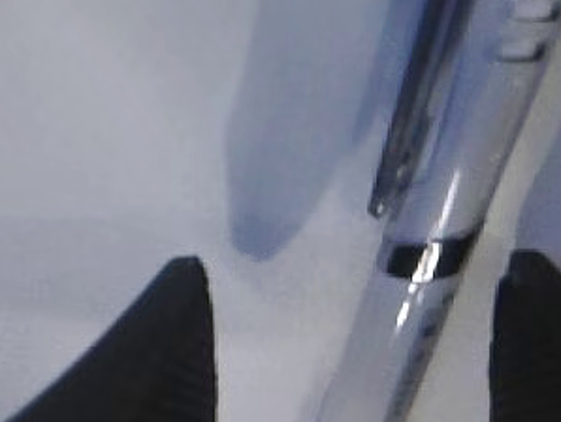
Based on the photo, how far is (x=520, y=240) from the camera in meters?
0.122

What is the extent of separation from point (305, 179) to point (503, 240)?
0.028m

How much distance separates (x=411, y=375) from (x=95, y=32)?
0.062m

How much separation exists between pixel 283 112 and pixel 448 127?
0.080 ft

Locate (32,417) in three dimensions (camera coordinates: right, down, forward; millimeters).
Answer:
(-21, 17, 86)

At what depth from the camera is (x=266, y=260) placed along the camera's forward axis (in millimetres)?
135

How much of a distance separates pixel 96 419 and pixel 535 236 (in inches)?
2.48

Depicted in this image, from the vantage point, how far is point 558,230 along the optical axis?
12.0cm

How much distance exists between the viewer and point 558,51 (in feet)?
0.351

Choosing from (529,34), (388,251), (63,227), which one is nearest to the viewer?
(529,34)

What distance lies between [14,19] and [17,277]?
0.044m

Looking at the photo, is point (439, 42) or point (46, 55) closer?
point (439, 42)

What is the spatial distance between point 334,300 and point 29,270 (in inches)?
1.90

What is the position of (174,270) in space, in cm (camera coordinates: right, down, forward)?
(-1.3, 0.7, 11.4)

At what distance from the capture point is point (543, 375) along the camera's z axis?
0.096m

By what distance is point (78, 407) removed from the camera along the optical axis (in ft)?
0.285

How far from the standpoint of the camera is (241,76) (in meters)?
0.121

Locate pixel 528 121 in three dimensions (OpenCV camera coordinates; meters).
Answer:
(0.031, -0.011, 0.113)

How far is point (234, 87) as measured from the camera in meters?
0.122

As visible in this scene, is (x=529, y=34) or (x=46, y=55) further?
(x=46, y=55)

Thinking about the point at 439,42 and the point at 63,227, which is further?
the point at 63,227

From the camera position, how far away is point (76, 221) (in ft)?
0.463

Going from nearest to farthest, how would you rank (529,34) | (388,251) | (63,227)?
(529,34)
(388,251)
(63,227)
